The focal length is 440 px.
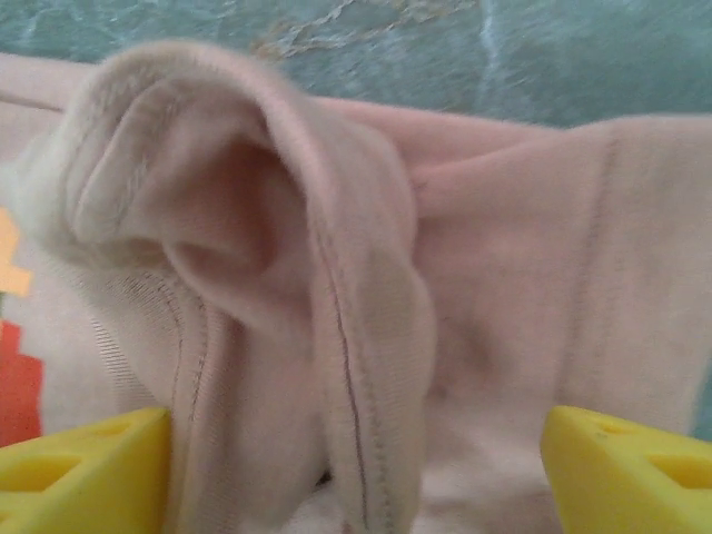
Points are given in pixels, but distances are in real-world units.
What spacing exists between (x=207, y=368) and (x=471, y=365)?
0.194ft

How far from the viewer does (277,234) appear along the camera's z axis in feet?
0.31

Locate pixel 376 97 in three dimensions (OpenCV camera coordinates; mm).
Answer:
(4, -44, 114)

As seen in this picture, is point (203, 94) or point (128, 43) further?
point (128, 43)

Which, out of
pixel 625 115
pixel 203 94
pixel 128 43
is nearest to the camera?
pixel 203 94

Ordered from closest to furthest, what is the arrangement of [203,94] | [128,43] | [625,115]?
[203,94] < [625,115] < [128,43]

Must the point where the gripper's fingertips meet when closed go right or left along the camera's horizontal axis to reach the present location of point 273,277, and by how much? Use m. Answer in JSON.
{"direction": "left", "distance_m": 0.019}

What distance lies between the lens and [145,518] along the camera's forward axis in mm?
79

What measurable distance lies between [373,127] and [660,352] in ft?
0.27

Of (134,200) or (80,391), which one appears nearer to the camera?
(134,200)

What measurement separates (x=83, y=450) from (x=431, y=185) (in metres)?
0.08

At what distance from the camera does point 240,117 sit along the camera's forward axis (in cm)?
8.3

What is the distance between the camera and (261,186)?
93mm

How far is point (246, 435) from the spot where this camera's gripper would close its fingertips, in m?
0.03

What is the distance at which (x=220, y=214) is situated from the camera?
0.09 meters

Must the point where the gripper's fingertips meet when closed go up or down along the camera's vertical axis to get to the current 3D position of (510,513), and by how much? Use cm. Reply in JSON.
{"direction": "down", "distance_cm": 2.5}

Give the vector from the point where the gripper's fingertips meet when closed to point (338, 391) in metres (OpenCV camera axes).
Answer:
(-0.004, -0.012, -0.015)

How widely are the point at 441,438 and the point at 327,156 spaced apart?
7.1 centimetres

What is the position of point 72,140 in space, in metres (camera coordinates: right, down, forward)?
(-0.053, -0.023, 0.079)

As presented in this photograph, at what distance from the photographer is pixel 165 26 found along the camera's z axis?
0.13m

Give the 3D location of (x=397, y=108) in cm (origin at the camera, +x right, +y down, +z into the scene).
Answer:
(0.9, -3.8, 10.7)

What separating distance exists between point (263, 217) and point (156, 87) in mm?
31

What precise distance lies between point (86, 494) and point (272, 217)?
0.06 metres

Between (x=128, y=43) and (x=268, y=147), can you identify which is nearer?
(x=268, y=147)

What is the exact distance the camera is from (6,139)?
0.13 m

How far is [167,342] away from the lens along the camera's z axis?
95 mm

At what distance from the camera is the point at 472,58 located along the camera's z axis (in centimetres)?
10.8
